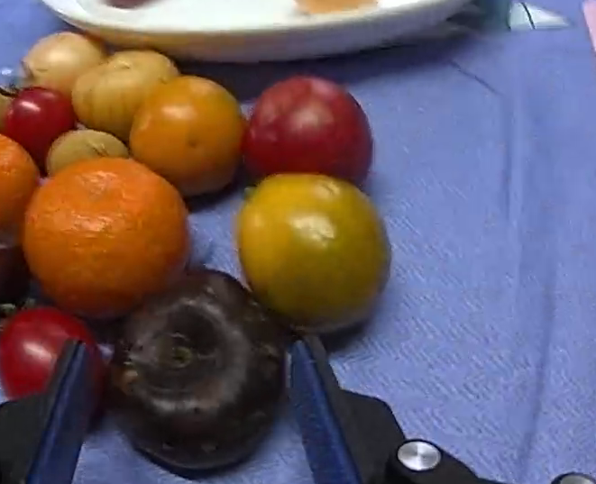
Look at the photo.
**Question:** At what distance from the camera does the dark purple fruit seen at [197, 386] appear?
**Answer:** ~12.1 cm

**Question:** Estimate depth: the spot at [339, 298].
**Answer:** ~13.2 cm

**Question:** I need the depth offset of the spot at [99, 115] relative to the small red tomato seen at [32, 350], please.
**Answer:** ~6.3 cm

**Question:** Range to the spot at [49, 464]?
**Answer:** ~7.7 cm

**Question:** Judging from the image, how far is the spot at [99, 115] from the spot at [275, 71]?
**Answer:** ~7.5 cm

